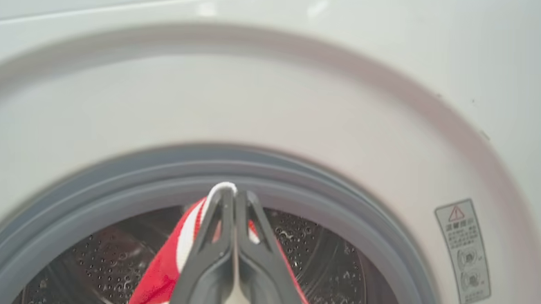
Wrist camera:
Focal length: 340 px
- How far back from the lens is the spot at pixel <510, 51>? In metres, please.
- approx. 0.174 m
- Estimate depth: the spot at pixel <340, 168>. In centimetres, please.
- approx. 18.2 cm
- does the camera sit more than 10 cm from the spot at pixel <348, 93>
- yes
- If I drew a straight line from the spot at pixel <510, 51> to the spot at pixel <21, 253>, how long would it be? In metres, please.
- approx. 0.255 m
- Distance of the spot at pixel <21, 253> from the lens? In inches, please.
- approx. 5.8 in
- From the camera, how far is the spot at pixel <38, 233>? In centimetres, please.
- approx. 14.8 cm
